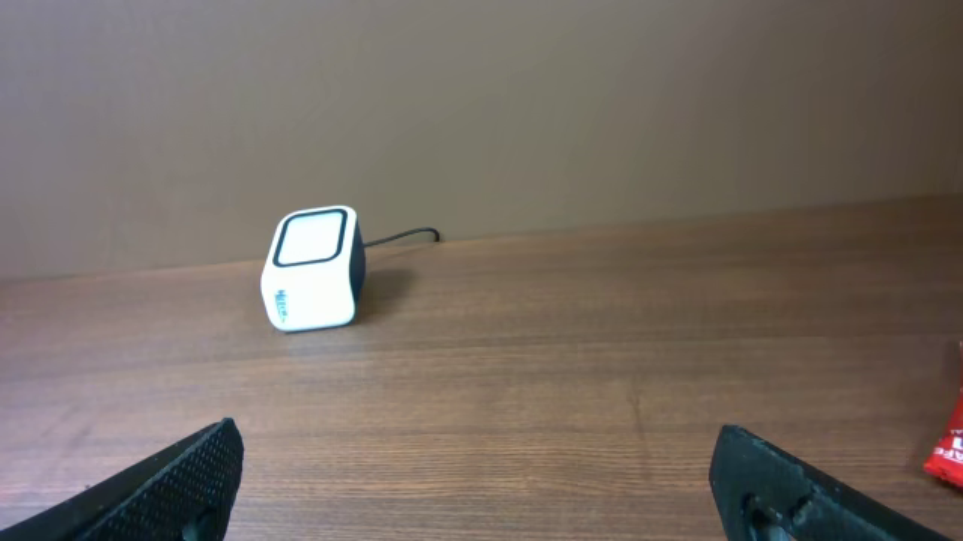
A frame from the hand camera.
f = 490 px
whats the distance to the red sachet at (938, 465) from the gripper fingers 32.2 cm, roughly.
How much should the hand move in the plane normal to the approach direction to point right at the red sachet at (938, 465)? Shift 25.7 cm right and 14.2 cm down.
